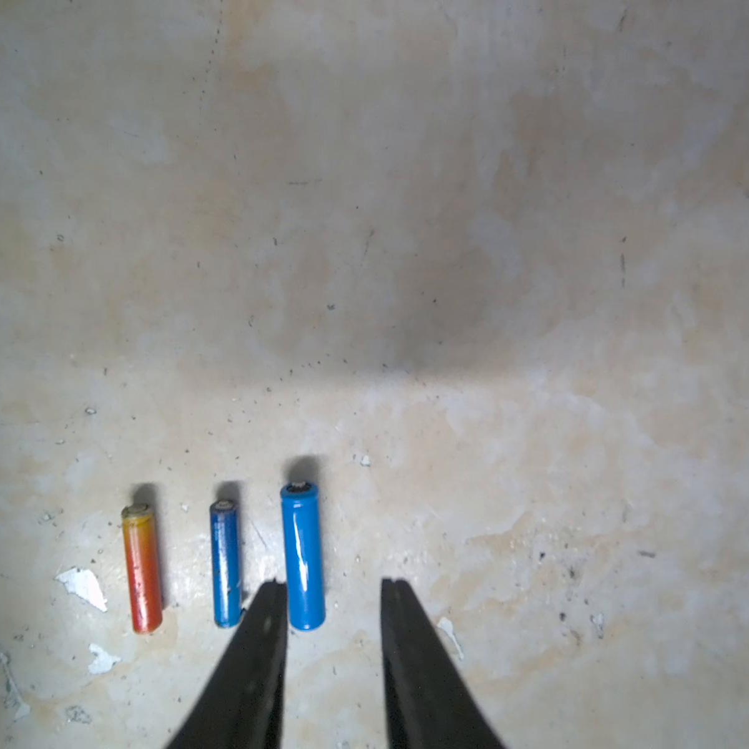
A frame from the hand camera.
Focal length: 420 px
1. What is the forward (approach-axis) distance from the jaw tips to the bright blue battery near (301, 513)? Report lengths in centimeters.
4.8
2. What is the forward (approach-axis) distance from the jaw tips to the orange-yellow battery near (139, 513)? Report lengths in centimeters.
4.8
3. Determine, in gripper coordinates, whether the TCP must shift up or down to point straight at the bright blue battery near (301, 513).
down
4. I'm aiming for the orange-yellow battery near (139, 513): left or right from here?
left
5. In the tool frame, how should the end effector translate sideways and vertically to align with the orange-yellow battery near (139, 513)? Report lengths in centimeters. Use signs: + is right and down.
[-6.3, 2.1]
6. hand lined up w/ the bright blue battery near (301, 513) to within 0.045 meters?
yes
